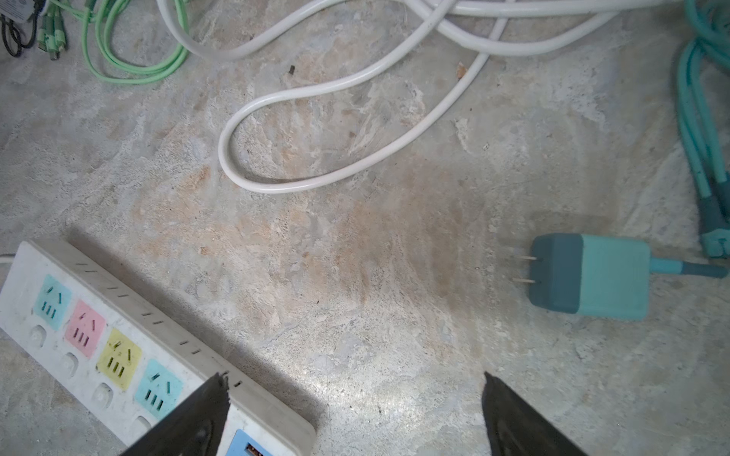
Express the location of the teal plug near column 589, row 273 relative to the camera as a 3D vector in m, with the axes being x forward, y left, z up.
(0.136, -0.126, -0.013)

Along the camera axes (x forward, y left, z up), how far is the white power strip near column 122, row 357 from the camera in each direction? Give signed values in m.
(0.196, 0.175, -0.079)

